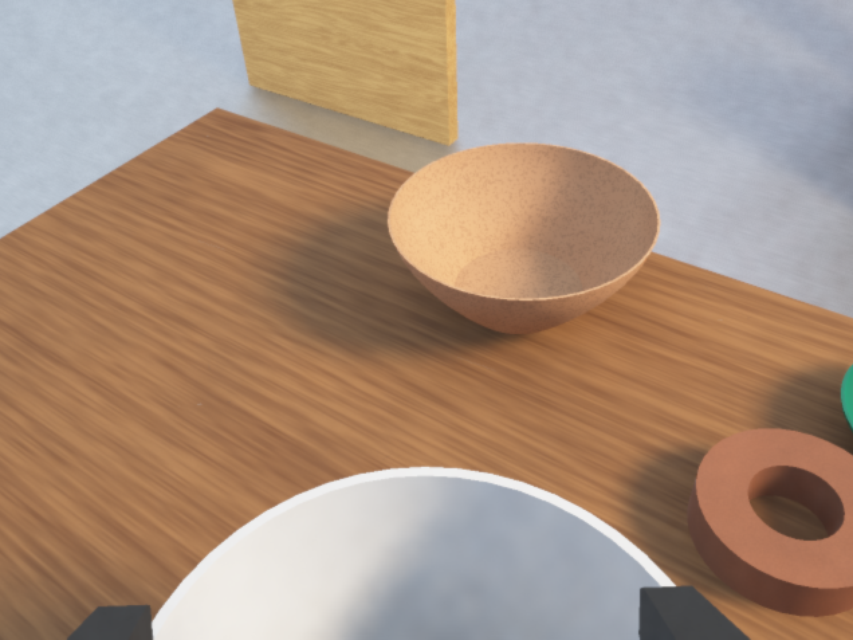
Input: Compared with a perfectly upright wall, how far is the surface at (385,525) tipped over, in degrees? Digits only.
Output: 4
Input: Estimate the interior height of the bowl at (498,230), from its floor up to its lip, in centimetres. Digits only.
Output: 4.6
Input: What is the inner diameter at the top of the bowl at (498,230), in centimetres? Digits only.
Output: 12.1
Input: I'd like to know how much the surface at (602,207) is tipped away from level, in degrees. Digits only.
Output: 58
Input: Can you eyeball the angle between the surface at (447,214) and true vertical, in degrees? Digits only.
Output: 34
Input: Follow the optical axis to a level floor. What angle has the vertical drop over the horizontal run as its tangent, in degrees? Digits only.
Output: 43
